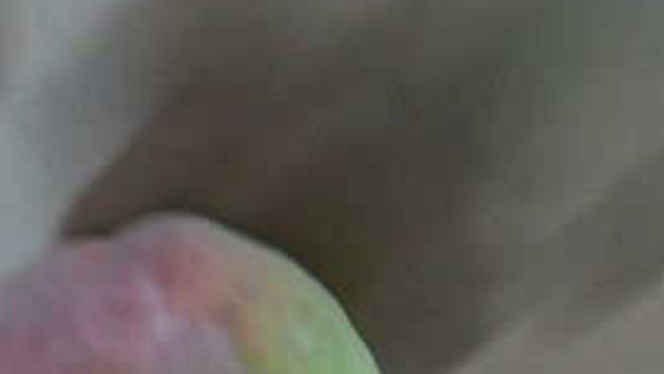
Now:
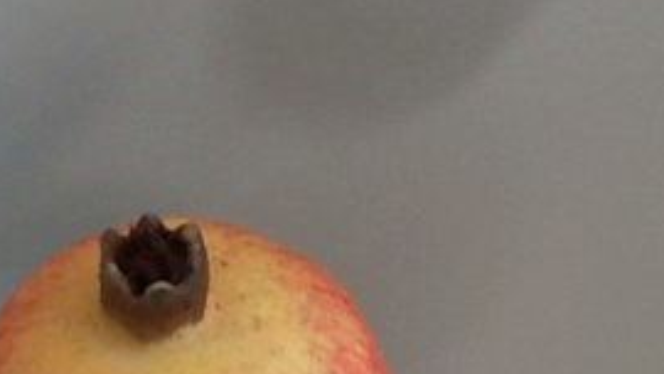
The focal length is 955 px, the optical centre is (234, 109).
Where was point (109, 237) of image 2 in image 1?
moved
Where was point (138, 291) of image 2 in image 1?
moved
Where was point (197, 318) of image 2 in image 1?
moved
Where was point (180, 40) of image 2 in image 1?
out of view
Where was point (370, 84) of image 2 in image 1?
out of view
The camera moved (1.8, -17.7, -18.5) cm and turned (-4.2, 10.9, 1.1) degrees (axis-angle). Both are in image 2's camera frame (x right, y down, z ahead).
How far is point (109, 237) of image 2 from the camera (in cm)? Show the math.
In image 1: it moved, so can't triangulate
Depth by eye ≈ 13.5 cm
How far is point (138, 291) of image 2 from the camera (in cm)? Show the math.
In image 1: it moved, so can't triangulate
Depth by eye ≈ 13.4 cm
